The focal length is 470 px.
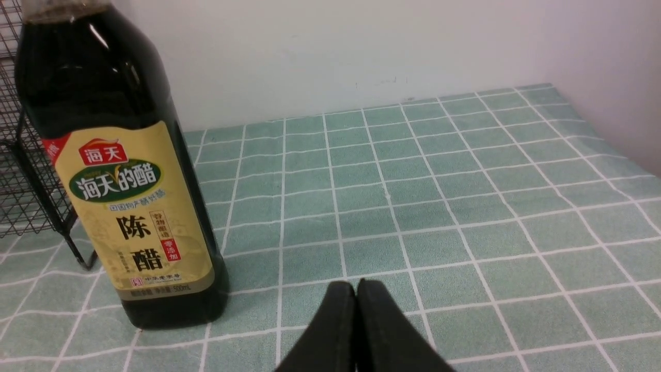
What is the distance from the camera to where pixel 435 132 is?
0.48 meters

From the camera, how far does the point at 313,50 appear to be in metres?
0.52

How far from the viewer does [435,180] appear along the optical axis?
1.342 feet

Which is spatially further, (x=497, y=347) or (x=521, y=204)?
(x=521, y=204)

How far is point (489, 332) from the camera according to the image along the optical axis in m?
0.28

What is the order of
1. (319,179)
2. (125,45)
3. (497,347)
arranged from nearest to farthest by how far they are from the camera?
(125,45) → (497,347) → (319,179)

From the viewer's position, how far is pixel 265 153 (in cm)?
48.9

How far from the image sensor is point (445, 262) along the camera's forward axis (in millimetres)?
327

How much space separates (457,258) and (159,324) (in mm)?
203

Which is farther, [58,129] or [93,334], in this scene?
[93,334]

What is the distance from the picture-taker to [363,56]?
522 mm

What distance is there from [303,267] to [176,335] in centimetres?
9.4

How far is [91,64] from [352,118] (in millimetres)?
353

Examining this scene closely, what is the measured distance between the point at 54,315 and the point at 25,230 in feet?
0.43

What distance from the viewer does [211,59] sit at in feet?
1.71

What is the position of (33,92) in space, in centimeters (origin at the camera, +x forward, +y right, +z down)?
(19.7, -12.9, -4.3)

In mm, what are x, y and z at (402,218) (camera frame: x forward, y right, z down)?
(371, 49, 19)
